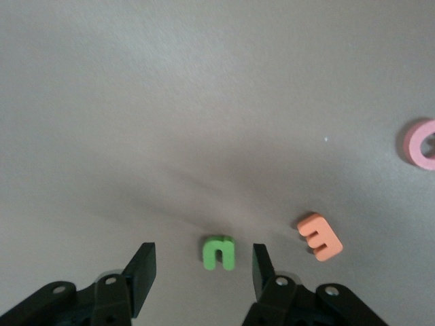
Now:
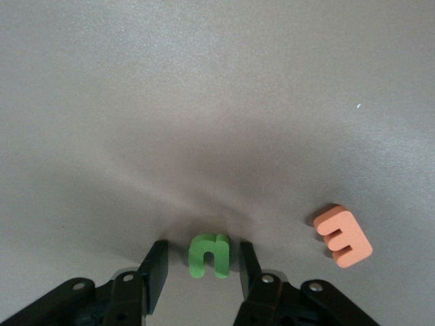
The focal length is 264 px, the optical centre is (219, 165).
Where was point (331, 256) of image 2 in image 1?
[312, 252]
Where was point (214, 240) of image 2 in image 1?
[222, 240]
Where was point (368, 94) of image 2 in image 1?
[333, 131]
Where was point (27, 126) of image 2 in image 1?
[85, 157]
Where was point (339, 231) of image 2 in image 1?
[316, 232]
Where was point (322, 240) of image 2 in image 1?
[304, 240]
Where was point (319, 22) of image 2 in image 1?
[294, 81]
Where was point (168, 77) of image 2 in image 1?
[187, 121]
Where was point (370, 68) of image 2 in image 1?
[333, 112]
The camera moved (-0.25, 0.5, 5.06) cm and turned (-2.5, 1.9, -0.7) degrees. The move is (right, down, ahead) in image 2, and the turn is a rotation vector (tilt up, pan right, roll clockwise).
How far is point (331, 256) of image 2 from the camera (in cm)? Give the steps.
Same point in image 1: (312, 252)
Lens distortion: small
Corrected for the turn = (312, 252) rotated by (2.5, -1.9, 0.7) degrees = (300, 240)
Shift in x = 300 − 331 = -31 px
Pixels from centre = 300 − 219 = 81 px
Depth = (focal length × move right − pixels from centre × move ahead) ÷ shift = (264 × (-0.25) − 81 × 5.06) ÷ (-31) = (-66 − 409.86) ÷ (-31) = -475.86 ÷ (-31) = 15.4 cm
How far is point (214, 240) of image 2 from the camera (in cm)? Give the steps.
Same point in image 1: (222, 240)
Lens distortion: small
Corrected for the turn = (222, 240) rotated by (2.5, -1.9, 0.7) degrees = (212, 228)
Shift in y = 228 − 240 = -12 px
Pixels from centre = 228 − 165 = 63 px
Depth = (focal length × move down − pixels from centre × move ahead) ÷ shift = (264 × 0.5 − 63 × 5.06) ÷ (-12) = (132 − 318.78) ÷ (-12) = -186.78 ÷ (-12) = 15.6 cm
